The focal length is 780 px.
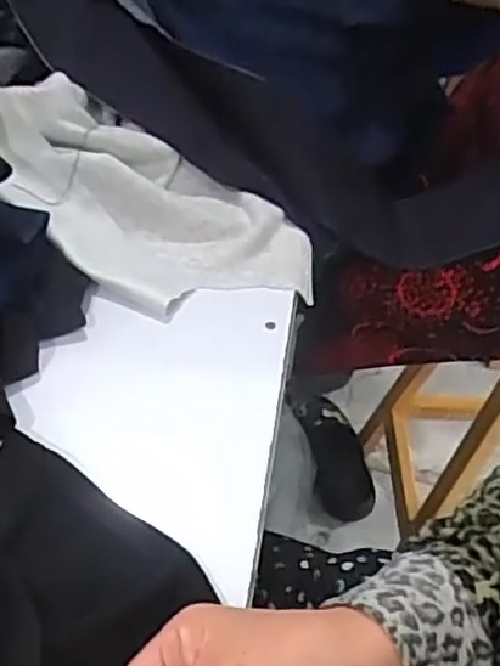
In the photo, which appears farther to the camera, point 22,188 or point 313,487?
point 313,487

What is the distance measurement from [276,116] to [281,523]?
2.360 feet

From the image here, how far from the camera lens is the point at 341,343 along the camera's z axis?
2.797 feet

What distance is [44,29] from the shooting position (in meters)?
0.71

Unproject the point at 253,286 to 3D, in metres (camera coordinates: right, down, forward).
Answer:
(0.002, -0.037, 0.652)

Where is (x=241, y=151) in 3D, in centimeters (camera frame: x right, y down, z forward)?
(-1.0, -16.1, 72.5)

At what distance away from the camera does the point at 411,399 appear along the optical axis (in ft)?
4.25

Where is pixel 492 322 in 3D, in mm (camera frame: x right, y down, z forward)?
(227, -7, 777)

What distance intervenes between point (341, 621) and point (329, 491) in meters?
1.02

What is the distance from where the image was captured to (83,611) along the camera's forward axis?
42.0 cm

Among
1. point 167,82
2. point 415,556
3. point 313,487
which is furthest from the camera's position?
point 313,487

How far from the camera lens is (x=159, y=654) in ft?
1.00

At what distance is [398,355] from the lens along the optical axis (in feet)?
2.88

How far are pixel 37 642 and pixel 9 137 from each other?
16.50 inches

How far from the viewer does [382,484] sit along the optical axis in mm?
1439

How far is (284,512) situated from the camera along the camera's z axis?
129.3 centimetres

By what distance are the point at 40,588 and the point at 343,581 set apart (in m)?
0.22

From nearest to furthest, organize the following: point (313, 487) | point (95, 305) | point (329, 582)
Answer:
point (329, 582) → point (95, 305) → point (313, 487)

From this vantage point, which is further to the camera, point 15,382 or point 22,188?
point 22,188

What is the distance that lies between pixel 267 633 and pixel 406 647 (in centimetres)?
5.5

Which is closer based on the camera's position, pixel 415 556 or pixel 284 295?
pixel 415 556

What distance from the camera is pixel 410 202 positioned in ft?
2.65

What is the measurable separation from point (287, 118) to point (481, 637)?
1.993 ft
